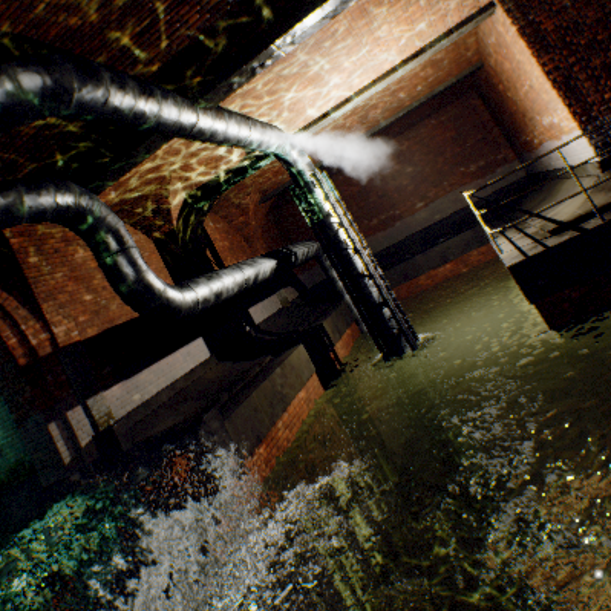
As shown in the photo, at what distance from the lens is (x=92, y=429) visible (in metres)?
8.28

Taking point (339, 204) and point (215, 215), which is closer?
point (339, 204)

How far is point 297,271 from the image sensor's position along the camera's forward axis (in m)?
20.8

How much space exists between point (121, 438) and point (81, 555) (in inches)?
86.0

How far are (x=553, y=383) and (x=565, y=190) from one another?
6.20 meters

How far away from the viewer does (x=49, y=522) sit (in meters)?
7.53

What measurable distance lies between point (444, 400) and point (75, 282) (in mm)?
8150

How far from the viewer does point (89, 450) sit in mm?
8076

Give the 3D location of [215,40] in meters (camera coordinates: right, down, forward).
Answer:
(-1.13, -3.34, 5.69)

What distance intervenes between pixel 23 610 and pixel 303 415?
20.8 ft

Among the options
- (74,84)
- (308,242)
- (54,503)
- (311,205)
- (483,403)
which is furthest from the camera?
(483,403)

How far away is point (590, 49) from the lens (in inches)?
366

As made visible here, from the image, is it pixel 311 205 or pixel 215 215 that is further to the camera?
pixel 215 215

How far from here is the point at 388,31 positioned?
353 inches

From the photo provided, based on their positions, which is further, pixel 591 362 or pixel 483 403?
pixel 483 403

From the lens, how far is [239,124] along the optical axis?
8057mm

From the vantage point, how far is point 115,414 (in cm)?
899

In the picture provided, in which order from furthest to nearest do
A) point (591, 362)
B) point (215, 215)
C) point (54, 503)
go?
point (215, 215) → point (591, 362) → point (54, 503)

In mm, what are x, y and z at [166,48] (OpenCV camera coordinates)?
(-1691, -3129, 5431)

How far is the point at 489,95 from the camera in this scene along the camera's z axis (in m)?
16.4

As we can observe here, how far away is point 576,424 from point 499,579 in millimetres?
4355

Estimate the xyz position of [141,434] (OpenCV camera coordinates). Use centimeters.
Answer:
(-293, 223, 873)

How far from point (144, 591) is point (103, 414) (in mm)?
3493
